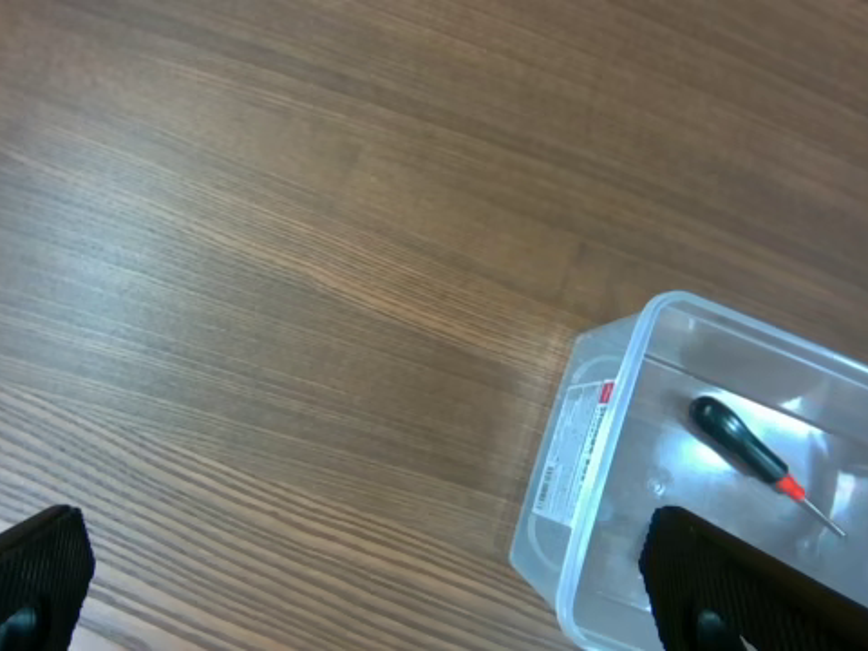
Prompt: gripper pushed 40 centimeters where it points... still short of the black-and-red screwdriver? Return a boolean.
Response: False

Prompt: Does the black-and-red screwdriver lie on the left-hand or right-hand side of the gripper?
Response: Right

